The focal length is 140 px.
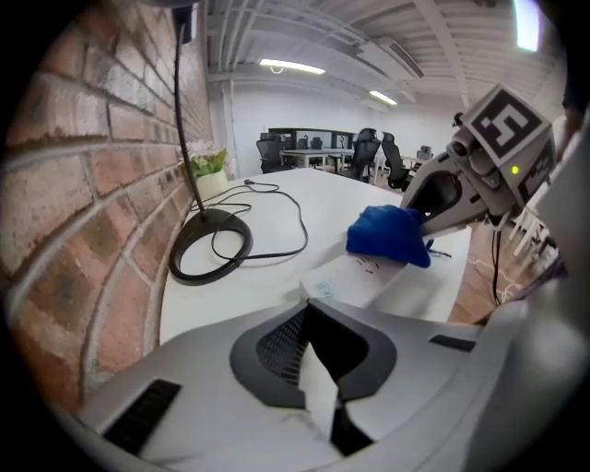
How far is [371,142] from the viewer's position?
5.036 feet

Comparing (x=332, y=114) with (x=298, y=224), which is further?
(x=332, y=114)

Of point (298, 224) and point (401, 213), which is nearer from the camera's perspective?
point (401, 213)

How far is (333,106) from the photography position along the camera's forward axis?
3377 millimetres

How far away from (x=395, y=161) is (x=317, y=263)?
2249 millimetres

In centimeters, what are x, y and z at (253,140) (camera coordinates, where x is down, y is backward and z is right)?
(-225.6, -299.3, -134.4)

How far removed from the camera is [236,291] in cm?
14.4

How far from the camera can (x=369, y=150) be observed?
1.609 metres

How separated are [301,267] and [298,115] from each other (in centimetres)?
439.6

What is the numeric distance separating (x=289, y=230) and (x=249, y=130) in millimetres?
3828

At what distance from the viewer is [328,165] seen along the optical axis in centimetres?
364.0

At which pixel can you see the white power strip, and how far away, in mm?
[359, 277], 123 mm

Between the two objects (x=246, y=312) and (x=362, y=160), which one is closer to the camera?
(x=246, y=312)

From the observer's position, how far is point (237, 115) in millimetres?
2517

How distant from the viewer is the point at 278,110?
9.490 ft

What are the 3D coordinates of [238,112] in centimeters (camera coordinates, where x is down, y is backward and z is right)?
(-280.0, -248.1, -161.4)

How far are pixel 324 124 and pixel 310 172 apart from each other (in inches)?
163.24

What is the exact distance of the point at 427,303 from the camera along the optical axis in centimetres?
11.8
